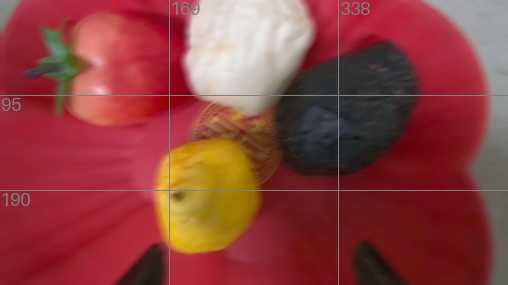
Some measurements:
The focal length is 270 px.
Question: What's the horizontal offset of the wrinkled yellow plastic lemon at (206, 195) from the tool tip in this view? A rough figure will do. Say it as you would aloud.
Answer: Two centimetres to the left.

